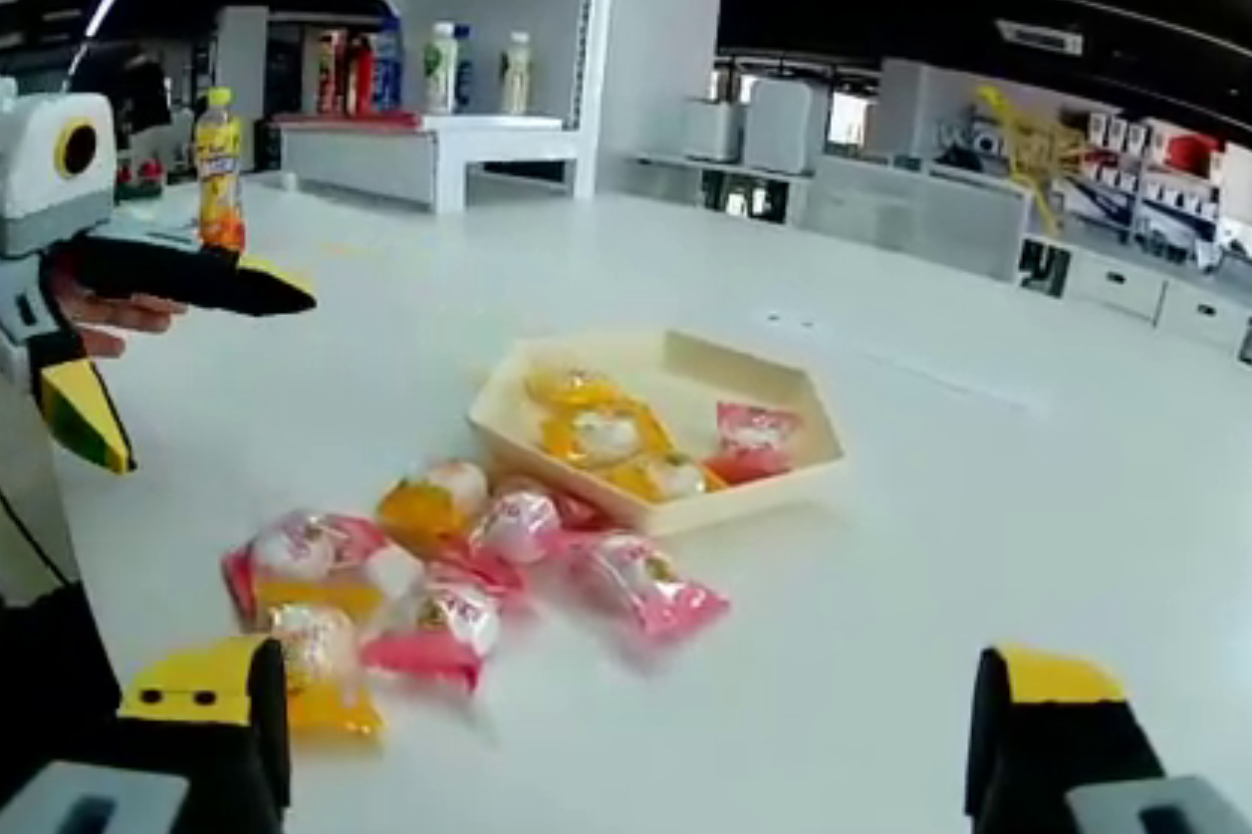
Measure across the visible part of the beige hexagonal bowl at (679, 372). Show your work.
True size ≈ 19.3 cm
Opposite edges: (479, 433), (835, 433)
Apparent size = 835 − 479 = 356 px
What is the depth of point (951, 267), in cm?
108.2
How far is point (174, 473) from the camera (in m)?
0.283
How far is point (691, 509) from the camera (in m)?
0.272
